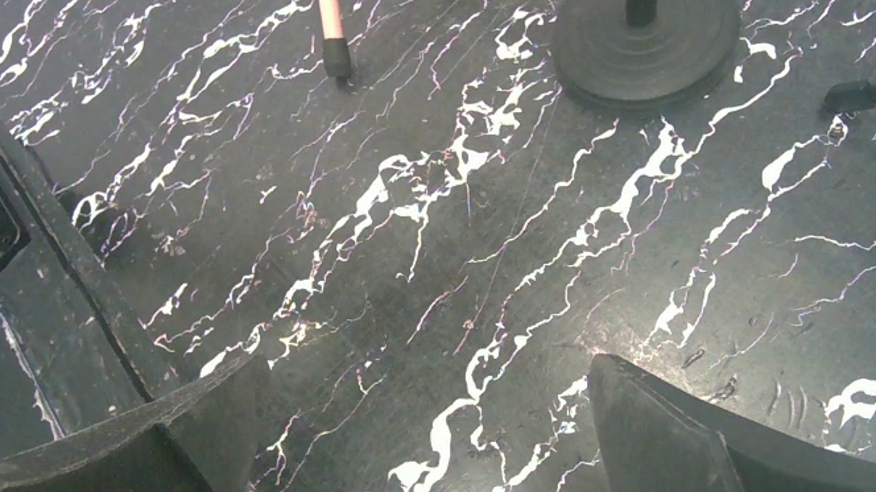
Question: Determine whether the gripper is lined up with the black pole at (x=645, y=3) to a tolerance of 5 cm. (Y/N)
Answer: N

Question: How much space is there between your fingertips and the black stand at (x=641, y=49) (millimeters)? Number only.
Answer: 291

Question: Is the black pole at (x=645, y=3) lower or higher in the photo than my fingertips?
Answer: higher

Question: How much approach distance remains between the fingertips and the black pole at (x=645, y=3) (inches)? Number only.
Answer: 10.0

